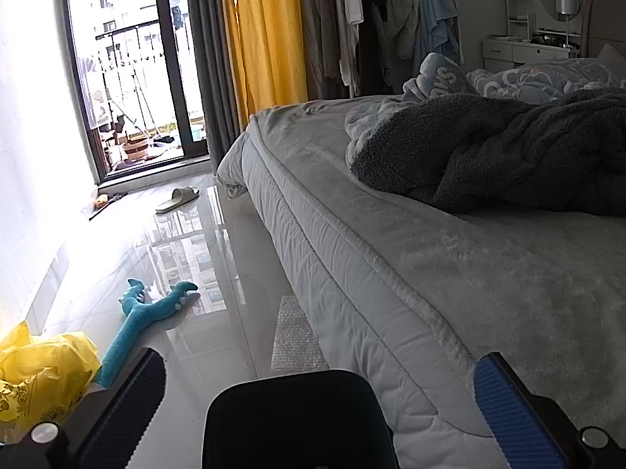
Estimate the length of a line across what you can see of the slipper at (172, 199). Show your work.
Real span: about 22.3 cm
Edge pixels: (156, 207), (196, 188)
Span in pixels = sqrt((196 - 156)^2 + (207 - 188)^2) = 44 px
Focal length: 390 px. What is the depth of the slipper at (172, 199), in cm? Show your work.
Depth = focal length * real span / span in pixels = 390 * 22.3 / 44 = 197.7 cm
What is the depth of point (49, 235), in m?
1.31
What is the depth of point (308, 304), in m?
0.68
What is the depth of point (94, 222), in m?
1.80
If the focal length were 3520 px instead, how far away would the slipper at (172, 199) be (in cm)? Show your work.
Depth = focal length * real span / span in pixels = 3520 * 22.3 / 44 = 1784.0 cm
